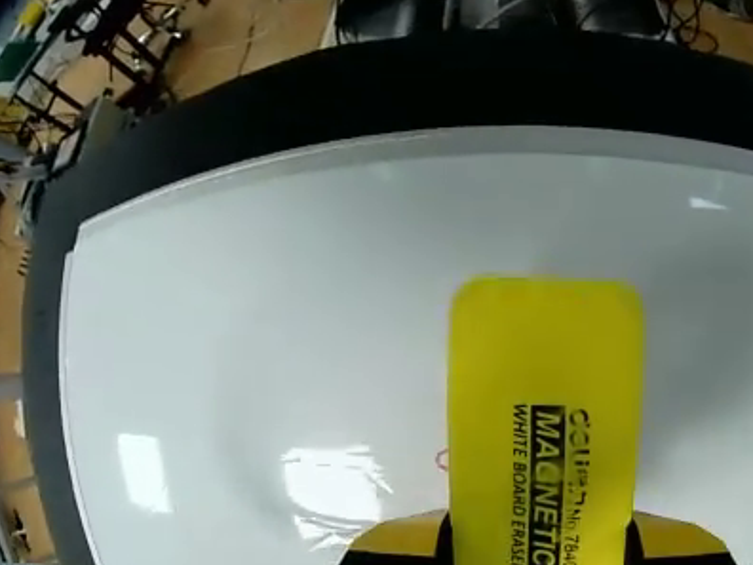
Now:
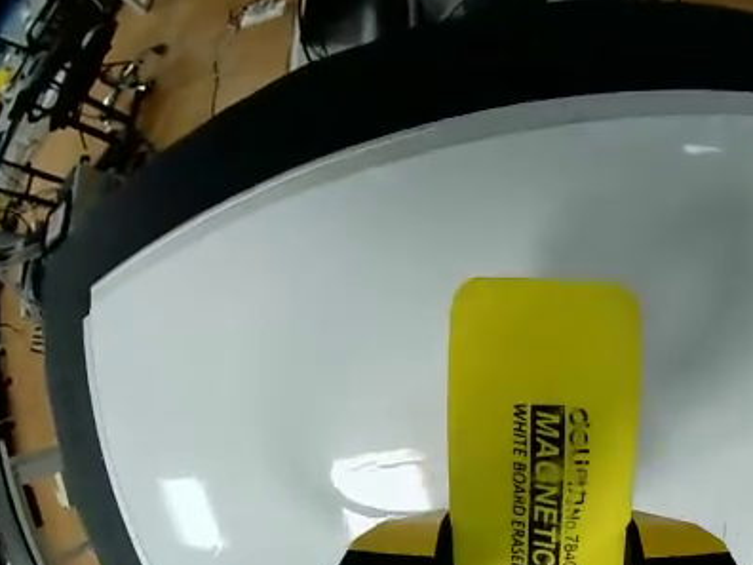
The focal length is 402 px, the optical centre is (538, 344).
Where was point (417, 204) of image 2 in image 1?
[417, 207]
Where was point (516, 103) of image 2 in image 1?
[534, 125]
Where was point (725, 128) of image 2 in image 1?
[735, 185]
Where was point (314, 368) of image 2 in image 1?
[285, 351]
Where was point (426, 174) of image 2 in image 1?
[432, 178]
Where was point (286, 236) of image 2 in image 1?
[282, 214]
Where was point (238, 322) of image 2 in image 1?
[219, 290]
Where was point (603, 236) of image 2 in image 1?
[596, 272]
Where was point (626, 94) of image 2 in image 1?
[644, 135]
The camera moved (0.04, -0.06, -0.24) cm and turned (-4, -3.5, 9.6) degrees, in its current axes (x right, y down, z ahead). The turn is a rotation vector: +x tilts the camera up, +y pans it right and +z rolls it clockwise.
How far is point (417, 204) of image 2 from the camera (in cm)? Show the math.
In image 1: (417, 207)
Lens distortion: too large to triangulate
Depth by eye ≈ 17.8 cm
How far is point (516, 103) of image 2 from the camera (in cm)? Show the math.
In image 1: (534, 125)
Lens distortion: too large to triangulate
Depth by eye ≈ 17.9 cm
